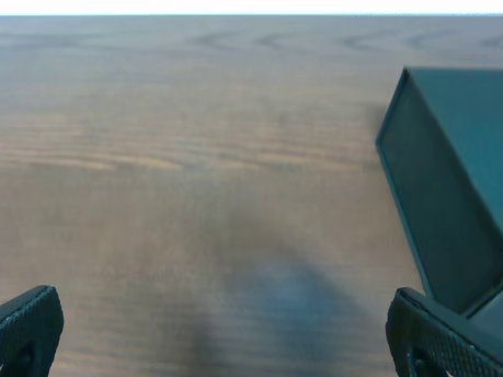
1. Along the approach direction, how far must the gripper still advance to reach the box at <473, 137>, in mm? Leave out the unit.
138
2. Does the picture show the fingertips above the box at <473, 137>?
no
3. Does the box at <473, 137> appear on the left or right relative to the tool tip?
right
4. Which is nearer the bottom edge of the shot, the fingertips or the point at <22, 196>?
the fingertips
